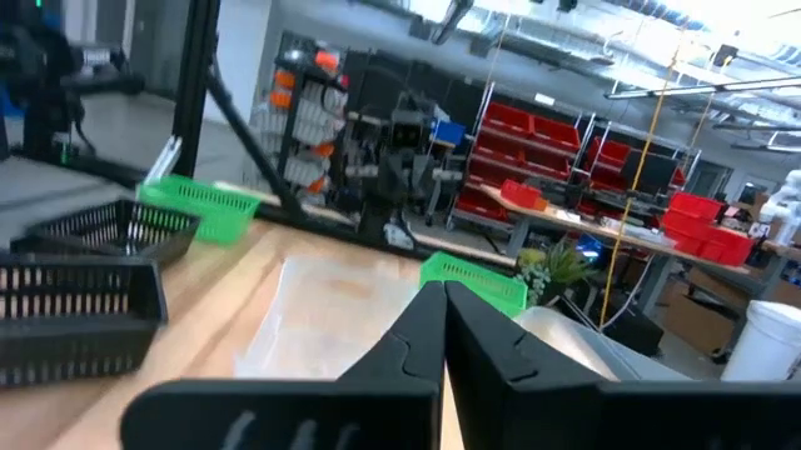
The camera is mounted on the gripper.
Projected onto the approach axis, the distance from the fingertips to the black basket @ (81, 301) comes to 20.8 cm.
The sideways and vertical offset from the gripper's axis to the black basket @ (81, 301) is 28.9 cm to the left and 12.9 cm down.
